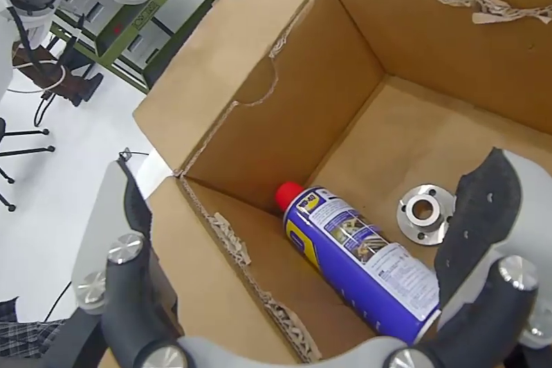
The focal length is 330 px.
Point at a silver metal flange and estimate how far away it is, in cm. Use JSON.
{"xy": [421, 212], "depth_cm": 31.0}
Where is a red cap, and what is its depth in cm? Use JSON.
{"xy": [289, 194], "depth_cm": 34.6}
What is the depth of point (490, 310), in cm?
6.3
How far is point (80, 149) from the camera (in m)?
2.37
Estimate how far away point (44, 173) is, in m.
2.46
